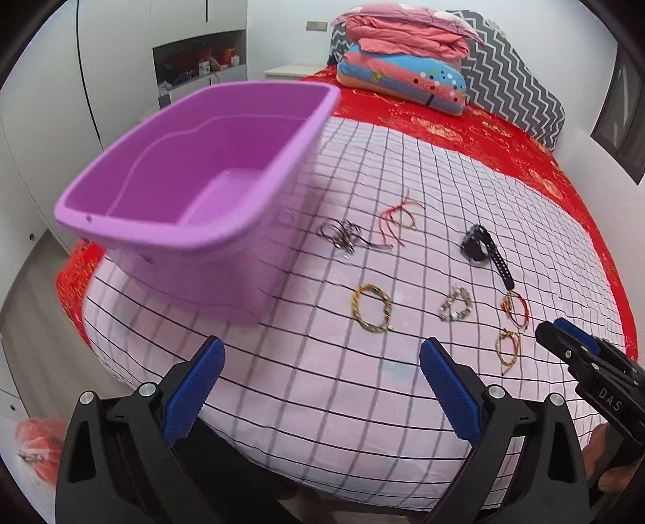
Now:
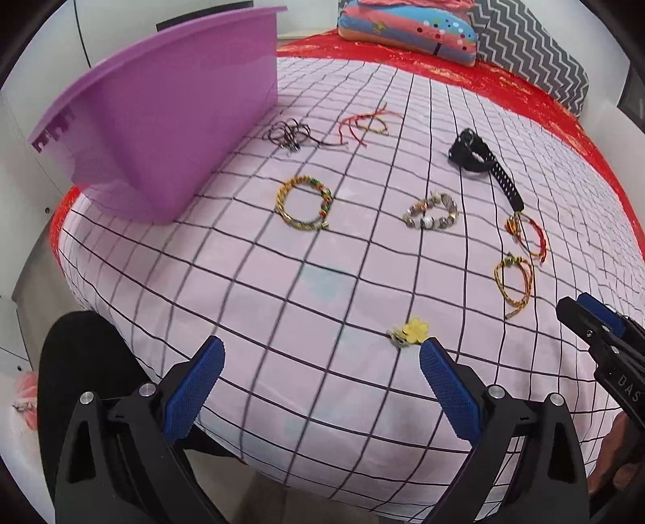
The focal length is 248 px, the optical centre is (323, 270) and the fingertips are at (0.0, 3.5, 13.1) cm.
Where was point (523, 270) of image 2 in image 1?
[513, 339]
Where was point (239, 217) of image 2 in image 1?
[326, 324]
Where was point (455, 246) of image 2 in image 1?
[471, 331]
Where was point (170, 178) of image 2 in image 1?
[256, 285]
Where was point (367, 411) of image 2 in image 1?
[430, 444]
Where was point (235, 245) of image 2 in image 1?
[330, 350]
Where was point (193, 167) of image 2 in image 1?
[268, 269]
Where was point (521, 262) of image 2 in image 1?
[511, 334]
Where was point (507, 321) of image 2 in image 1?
[503, 376]
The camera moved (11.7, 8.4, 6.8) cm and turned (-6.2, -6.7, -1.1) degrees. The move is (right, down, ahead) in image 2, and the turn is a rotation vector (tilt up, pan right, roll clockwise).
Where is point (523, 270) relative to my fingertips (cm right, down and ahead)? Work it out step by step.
In image 1: (513, 339)
Lens distortion: too large to triangulate
Depth by eye ≈ 19.9 cm
Right of the camera ≈ 21.2 cm
Down from the camera ≈ 0.0 cm
Offset = (right, down, depth) − fingertips = (21.2, 0.0, 19.9) − (0.0, 3.5, 13.1) = (21.2, -3.5, 6.8) cm
Would closing now pinch that exact spot? no
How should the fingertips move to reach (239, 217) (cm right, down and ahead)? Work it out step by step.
In image 1: (326, 324)
Lens distortion: small
Without the rotation = (326, 324) rotated by (6.2, 6.7, 1.1) degrees = (354, 297)
Shift in x = 354 − 239 = 115 px
Pixels from centre = 354 − 323 = 31 px
Depth = (focal length × move right − pixels from centre × move ahead) / shift = (248 × 11.7 − 31 × 6.8) / 115 = (2901.6 − 210.8) / 115 = 2690.8 / 115 = 23.4 cm
Right of the camera ≈ -8.3 cm
Down from the camera ≈ -5.3 cm
Offset = (right, down, depth) − fingertips = (-8.3, -5.3, 23.4) − (0.0, 3.5, 13.1) = (-8.3, -8.8, 10.3) cm
Would closing now pinch that exact spot? no
